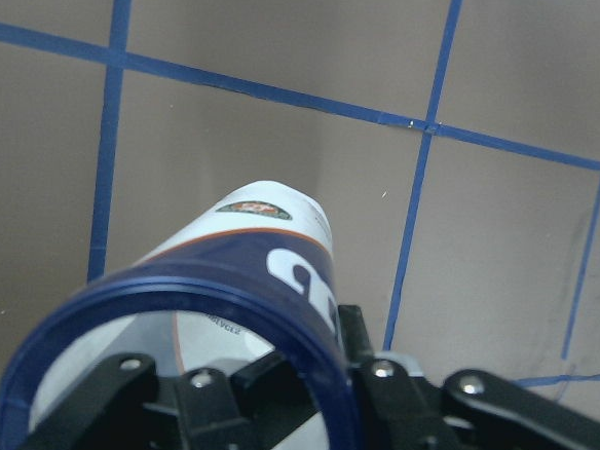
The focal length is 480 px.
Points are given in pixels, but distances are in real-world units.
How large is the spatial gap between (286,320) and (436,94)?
0.34 metres

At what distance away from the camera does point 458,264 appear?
44.0 centimetres

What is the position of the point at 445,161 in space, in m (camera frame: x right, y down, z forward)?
(0.124, -0.054, 0.411)

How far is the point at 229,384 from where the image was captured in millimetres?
110

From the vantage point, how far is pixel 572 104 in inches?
18.30

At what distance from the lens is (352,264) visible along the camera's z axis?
39.0 cm

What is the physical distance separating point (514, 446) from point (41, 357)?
0.10 m

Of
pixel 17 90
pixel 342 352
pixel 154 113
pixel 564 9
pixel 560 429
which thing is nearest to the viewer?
pixel 560 429

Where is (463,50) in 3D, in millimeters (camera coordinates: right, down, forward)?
(136, -144, 396)

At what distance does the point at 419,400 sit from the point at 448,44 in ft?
1.16

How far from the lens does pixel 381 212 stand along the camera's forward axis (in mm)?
392

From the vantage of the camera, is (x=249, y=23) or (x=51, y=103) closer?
(x=51, y=103)

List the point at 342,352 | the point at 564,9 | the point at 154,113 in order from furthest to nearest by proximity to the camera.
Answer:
the point at 564,9, the point at 154,113, the point at 342,352

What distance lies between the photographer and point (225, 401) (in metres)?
0.10

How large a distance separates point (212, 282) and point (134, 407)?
0.03 metres

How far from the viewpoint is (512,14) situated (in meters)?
0.41

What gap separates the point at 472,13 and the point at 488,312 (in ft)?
0.90

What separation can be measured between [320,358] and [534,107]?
0.42 m

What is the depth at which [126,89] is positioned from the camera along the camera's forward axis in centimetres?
29.3

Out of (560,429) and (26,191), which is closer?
(560,429)

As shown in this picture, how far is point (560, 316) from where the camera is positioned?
1.698 feet

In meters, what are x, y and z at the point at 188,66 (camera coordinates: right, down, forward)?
(-0.071, -0.102, 0.306)

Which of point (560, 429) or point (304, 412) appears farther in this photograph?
point (304, 412)
